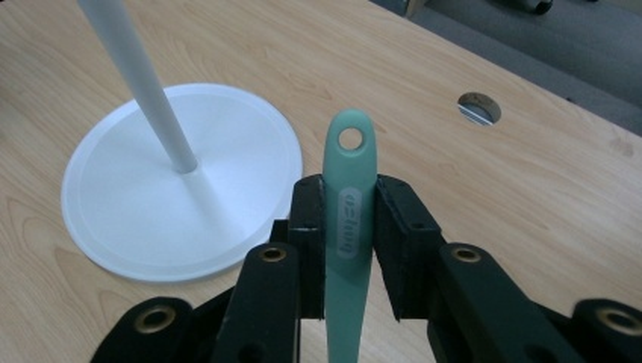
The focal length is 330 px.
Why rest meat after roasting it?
Resting helps the meat keep its juices when it is cut.

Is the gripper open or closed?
Closed on a green handle

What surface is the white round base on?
It is on a light wood-grain tabletop.

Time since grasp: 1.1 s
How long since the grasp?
1.1 seconds

Estimate the camera's range to the spot at (591,65). Give it in centimetres. No need to be exact.
134

How far off is the green spatula handle seen at (349,198) from whoever took this picture? Give it in centimetres. No need to be exact.
10

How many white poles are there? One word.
One

